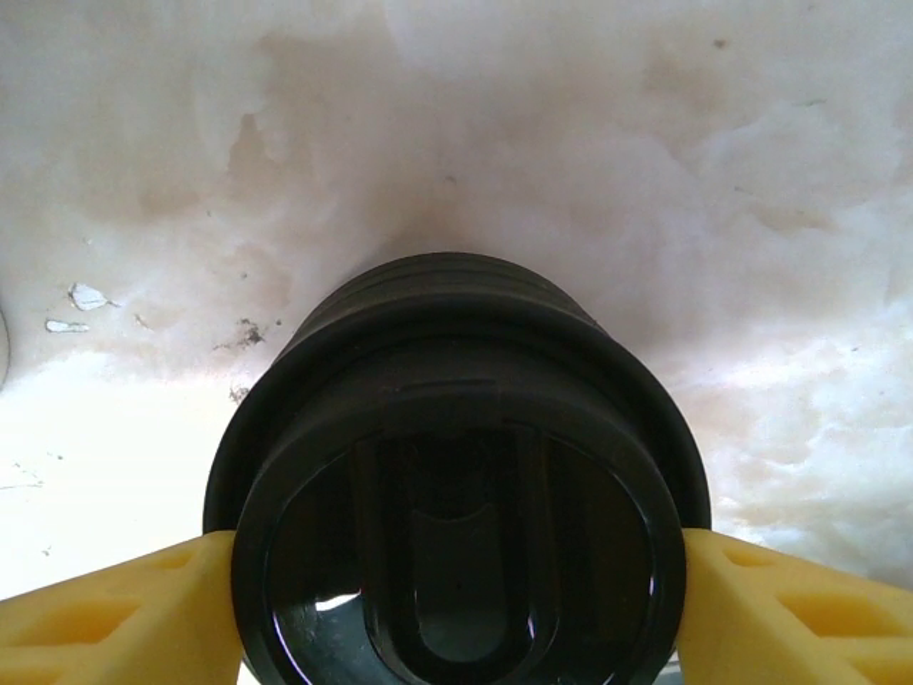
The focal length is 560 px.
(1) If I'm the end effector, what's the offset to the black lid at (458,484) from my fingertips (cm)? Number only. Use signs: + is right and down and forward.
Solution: 0.0, -2.0, -0.4
